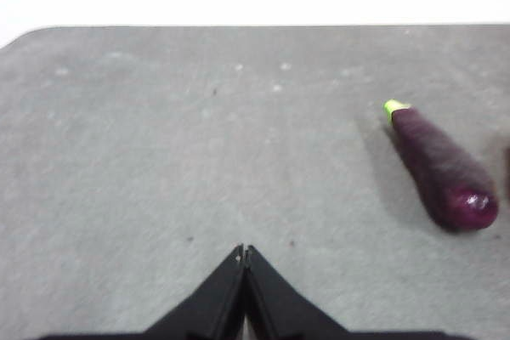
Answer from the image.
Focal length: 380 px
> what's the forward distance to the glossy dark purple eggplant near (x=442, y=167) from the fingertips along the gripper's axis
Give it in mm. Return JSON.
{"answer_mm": 161}
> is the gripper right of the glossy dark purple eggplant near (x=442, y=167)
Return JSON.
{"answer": false}
